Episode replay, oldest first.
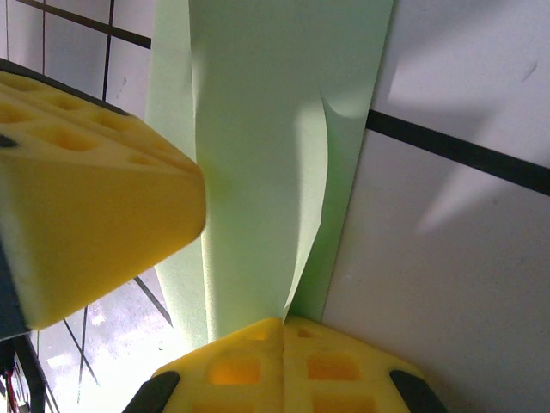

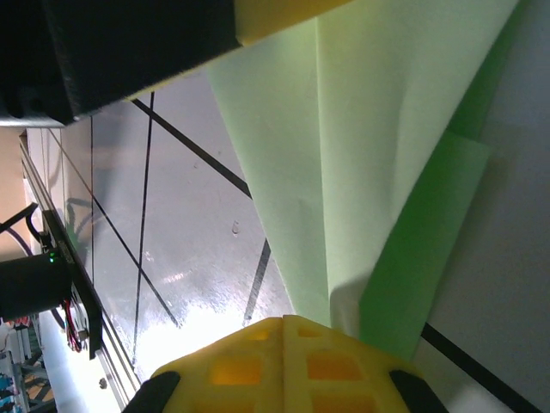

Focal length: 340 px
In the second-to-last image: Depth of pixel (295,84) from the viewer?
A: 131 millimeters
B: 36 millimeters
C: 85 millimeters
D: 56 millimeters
C
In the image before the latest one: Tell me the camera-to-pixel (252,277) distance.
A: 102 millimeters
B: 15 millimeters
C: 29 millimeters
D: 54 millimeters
A
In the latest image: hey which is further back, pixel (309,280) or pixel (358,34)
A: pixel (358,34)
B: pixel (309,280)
B
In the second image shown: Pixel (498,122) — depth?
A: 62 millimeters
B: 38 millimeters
A
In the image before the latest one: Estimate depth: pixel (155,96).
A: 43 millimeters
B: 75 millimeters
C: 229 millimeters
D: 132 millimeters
D
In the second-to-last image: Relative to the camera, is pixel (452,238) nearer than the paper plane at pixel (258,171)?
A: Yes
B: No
A
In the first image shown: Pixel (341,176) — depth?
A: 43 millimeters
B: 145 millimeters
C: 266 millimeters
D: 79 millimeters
D
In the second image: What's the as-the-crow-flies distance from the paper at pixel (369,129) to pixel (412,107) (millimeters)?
11 millimeters
